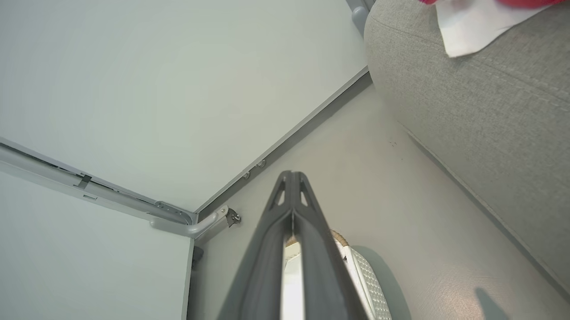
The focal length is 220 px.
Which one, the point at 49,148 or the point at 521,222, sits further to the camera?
the point at 49,148

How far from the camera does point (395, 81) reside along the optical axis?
306 mm

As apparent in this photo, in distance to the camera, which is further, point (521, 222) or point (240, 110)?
point (240, 110)

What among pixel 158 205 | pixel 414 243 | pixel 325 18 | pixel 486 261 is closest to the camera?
pixel 486 261

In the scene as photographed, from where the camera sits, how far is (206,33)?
53.4 cm

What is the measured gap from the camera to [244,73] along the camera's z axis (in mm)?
615

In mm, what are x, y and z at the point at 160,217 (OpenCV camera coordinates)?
(-485, 227, 855)

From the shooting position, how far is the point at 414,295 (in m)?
0.387

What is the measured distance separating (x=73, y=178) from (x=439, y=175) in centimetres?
106.0

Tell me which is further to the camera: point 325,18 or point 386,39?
point 325,18

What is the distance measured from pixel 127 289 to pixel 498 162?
2.763ft

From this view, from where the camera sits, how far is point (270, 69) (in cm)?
61.9

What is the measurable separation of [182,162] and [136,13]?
45.4cm

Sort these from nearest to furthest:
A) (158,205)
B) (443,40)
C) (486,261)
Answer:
(443,40) < (486,261) < (158,205)

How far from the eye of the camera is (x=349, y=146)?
0.656 meters

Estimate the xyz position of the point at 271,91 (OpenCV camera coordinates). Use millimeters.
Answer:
(-38, -207, 663)

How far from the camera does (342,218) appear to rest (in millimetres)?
559

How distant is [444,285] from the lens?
36.7 centimetres

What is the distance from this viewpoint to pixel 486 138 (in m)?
0.194

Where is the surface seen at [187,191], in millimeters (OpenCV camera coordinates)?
(-387, 127, 871)

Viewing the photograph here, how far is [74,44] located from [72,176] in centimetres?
45.1

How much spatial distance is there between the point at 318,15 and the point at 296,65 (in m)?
0.133

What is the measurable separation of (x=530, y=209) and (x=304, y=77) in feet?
1.882
